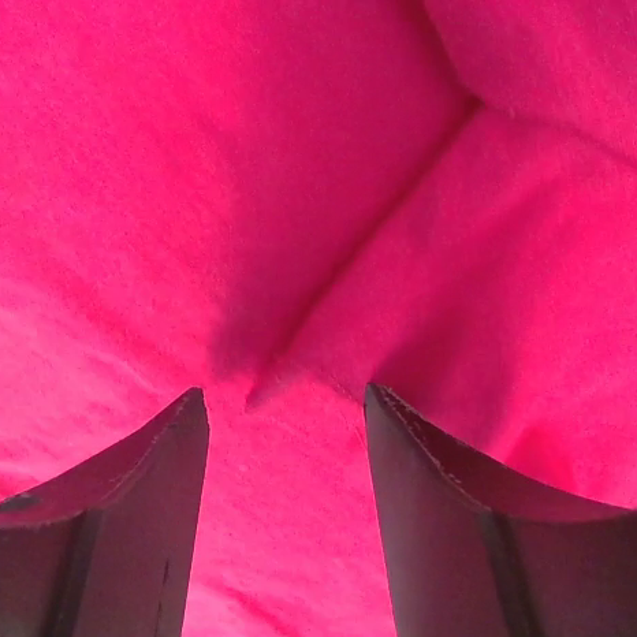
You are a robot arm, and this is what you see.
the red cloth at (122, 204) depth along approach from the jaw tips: 2 centimetres
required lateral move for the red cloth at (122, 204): left
